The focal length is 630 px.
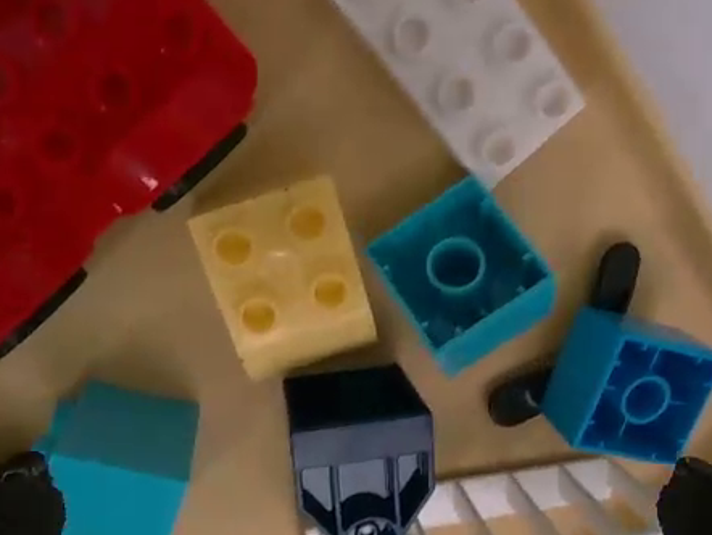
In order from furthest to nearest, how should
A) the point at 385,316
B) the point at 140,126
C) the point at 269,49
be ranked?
the point at 385,316, the point at 269,49, the point at 140,126

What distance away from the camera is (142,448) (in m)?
0.144

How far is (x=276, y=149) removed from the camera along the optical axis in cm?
15.1

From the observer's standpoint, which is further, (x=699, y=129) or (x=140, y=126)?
(x=699, y=129)

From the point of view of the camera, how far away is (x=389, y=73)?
150 millimetres

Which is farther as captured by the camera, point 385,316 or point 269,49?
point 385,316

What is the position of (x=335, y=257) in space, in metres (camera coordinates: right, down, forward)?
(-0.005, -0.002, 0.141)

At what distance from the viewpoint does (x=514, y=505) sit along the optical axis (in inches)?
7.45

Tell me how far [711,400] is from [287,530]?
13.7 centimetres

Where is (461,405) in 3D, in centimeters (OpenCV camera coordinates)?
(3.0, 4.0, 18.2)

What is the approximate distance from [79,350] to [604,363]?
0.431 ft

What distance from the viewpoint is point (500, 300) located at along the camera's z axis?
145 millimetres

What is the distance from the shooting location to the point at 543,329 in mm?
177

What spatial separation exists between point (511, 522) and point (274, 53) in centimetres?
15.6

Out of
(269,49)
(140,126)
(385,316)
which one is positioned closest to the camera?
(140,126)

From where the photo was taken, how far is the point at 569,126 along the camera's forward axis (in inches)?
6.34

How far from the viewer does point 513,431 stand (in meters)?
0.187

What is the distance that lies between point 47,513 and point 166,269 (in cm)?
7.3

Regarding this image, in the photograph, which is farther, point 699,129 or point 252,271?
point 699,129

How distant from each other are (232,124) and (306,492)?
0.086m

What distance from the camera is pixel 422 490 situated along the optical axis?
0.149 metres

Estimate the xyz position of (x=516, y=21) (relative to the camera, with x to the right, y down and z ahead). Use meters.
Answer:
(0.037, -0.056, 0.143)

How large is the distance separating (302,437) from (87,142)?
0.254 ft
